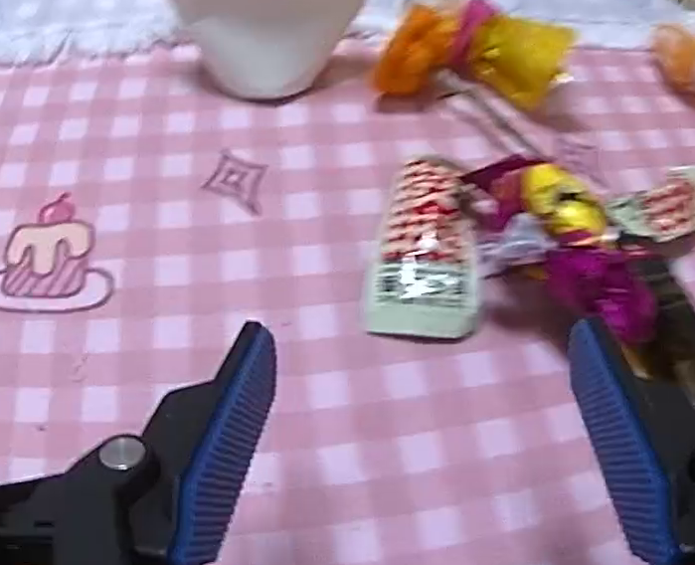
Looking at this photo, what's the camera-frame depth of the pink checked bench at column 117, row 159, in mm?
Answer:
roughly 233 millimetres
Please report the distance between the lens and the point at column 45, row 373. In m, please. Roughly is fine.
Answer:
roughly 0.18 metres
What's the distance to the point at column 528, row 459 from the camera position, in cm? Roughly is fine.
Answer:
roughly 18 centimetres
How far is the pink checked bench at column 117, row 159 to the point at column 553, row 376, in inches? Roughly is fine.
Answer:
roughly 7 inches
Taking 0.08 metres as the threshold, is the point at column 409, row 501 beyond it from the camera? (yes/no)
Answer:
yes
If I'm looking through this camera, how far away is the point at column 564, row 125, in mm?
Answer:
roughly 260 millimetres
